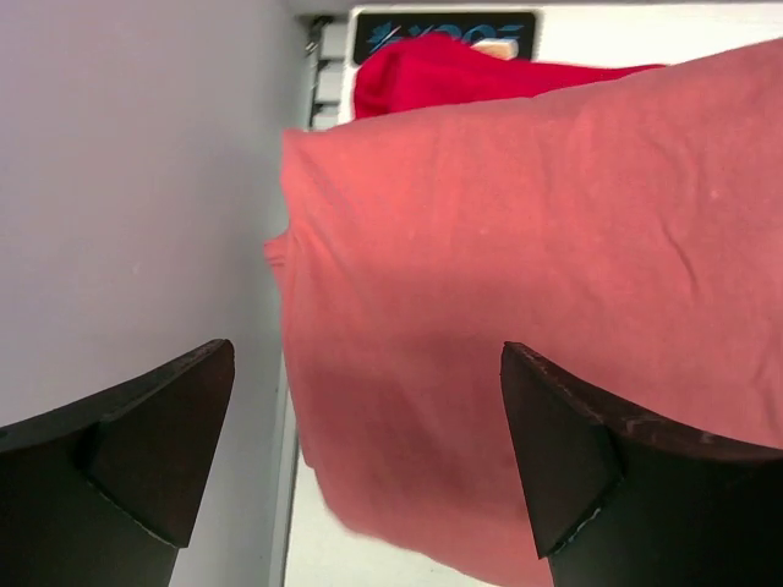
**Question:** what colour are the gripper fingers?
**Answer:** black

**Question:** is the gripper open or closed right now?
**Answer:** the gripper is open, with a wide gap between its two fingers.

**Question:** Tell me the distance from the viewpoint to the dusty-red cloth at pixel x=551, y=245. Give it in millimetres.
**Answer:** Roughly 206 mm.

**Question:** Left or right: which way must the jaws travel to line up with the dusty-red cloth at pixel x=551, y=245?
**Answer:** Right.

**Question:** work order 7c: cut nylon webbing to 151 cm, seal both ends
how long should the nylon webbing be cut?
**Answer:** the webbing should be cut to 151 cm.

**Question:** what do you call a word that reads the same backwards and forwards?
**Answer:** it's called a palindrome.

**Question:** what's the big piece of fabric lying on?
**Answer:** a white surface

